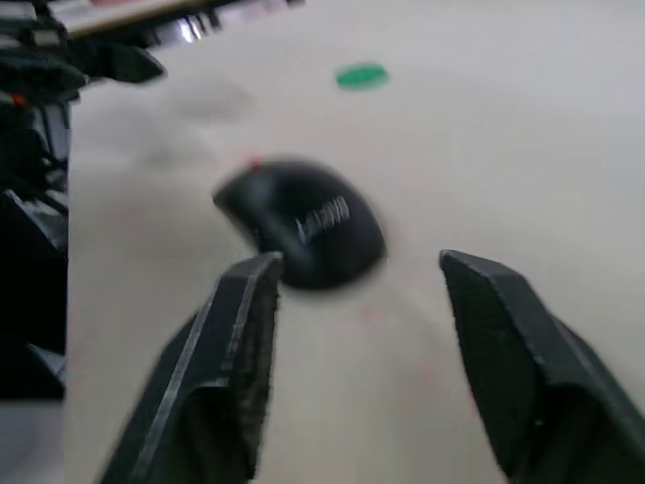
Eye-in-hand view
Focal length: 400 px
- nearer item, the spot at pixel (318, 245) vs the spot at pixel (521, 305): The spot at pixel (521, 305).
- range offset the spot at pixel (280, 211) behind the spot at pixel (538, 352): 12.6cm.
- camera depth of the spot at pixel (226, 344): 6.2cm.
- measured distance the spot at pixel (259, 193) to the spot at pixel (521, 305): 14.6cm.
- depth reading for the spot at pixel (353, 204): 19.5cm.
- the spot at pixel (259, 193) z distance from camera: 19.4cm.
